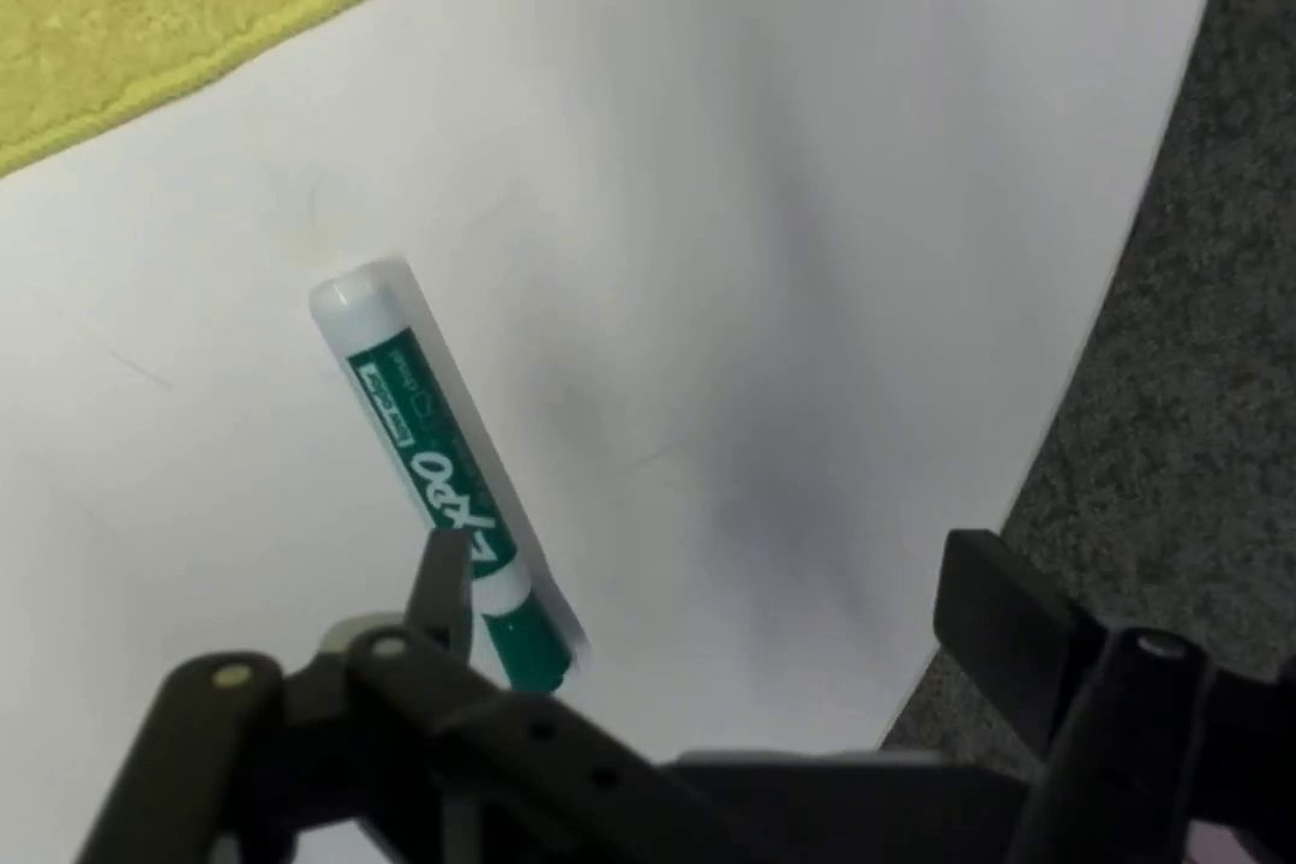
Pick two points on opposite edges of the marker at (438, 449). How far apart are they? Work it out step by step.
Actual size ≈ 12.0 cm
Edge pixels: (350, 273), (557, 686)
Size in pixels = √((557 - 350)² + (686 - 273)²) = 462 px
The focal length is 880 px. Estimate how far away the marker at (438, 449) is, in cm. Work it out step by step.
Depth = focal length × actual size / size in pixels = 880 × 12.0 / 462 = 22.9 cm
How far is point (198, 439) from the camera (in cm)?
22.4
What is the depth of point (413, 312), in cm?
22.1
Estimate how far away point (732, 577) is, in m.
0.253
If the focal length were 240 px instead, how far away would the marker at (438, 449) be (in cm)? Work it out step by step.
Depth = focal length × actual size / size in pixels = 240 × 12.0 / 462 = 6.2 cm
